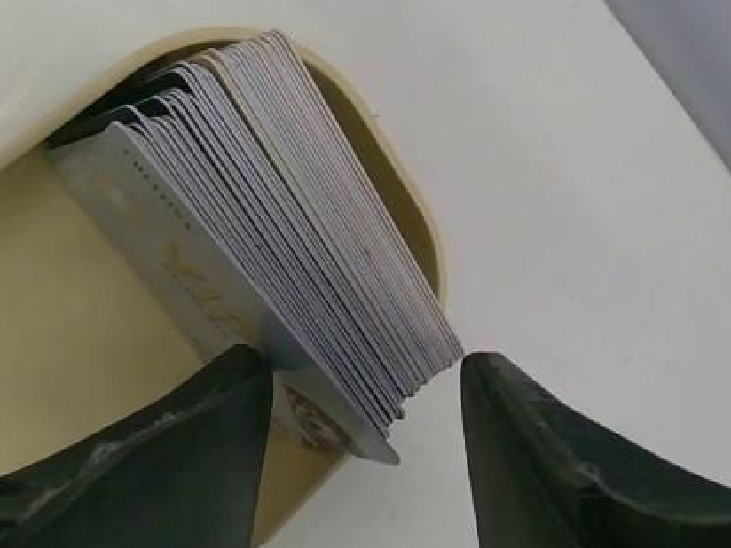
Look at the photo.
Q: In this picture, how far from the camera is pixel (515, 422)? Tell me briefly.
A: Pixel (515, 422) is at a depth of 9.6 cm.
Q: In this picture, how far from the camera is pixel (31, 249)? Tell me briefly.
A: Pixel (31, 249) is at a depth of 16.4 cm.
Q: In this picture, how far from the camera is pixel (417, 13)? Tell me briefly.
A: Pixel (417, 13) is at a depth of 21.3 cm.
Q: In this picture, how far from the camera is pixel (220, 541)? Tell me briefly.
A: Pixel (220, 541) is at a depth of 9.7 cm.
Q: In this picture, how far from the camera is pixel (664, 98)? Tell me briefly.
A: Pixel (664, 98) is at a depth of 28.6 cm.
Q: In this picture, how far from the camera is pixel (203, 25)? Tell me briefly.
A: Pixel (203, 25) is at a depth of 17.9 cm.
